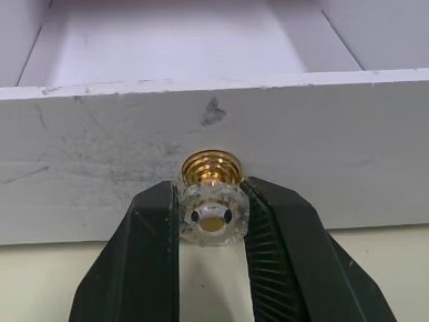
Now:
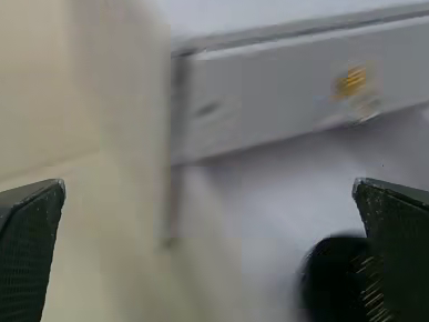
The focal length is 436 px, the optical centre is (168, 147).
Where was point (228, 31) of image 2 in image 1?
out of view
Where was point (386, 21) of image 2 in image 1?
out of view
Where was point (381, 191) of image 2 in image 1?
on the gripper
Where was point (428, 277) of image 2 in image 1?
on the gripper
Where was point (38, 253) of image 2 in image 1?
on the gripper
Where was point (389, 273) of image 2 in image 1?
on the gripper
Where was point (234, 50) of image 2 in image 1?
out of view
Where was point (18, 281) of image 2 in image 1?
on the gripper
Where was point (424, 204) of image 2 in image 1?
on the gripper
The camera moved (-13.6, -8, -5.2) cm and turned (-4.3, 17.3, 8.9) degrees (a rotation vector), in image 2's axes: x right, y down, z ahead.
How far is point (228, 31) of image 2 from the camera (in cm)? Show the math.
In image 1: out of view, so can't triangulate
Estimated depth ~ 15.5 cm
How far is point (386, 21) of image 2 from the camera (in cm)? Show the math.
In image 1: out of view, so can't triangulate
Estimated depth ~ 17.0 cm
